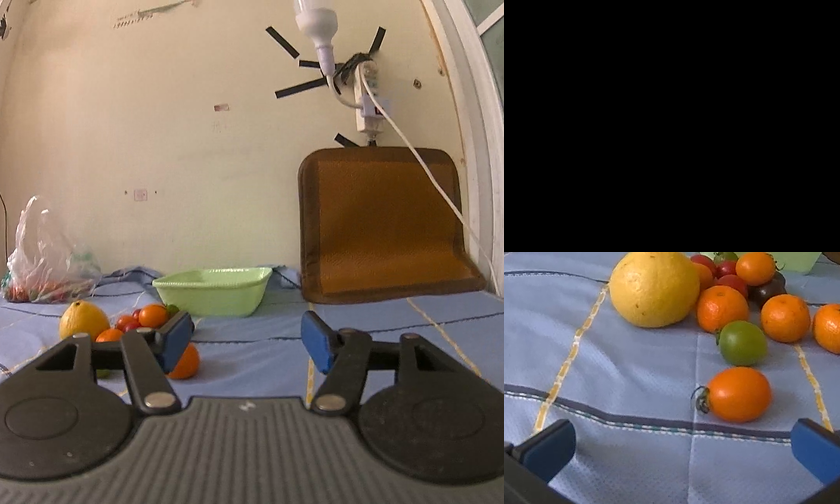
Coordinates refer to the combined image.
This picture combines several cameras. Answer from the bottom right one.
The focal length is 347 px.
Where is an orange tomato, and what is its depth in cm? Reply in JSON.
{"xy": [738, 393], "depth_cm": 17.2}
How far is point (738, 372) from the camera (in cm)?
18.0
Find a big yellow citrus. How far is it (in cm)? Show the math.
Pixel: (654, 285)
Edge pixels: (625, 319), (685, 254)
Apparent span = √((685 - 625)² + (319 - 254)²) = 88 px
Actual span ≈ 6.4 cm
Depth = focal length × actual span / apparent span = 347 × 6.4 / 88 = 25.2 cm
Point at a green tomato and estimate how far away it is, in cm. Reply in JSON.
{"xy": [742, 343], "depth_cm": 21.4}
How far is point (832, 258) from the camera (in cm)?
50.6
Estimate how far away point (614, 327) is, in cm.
25.1
